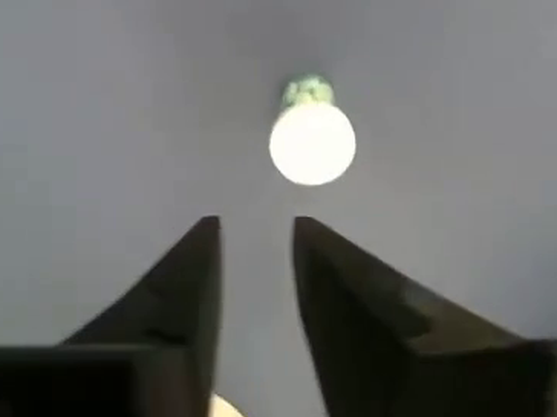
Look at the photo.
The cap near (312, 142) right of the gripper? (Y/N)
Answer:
Y.
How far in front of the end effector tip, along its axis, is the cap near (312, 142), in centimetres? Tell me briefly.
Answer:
The gripper's remaining advance to be level with the cap near (312, 142) is 5 cm.
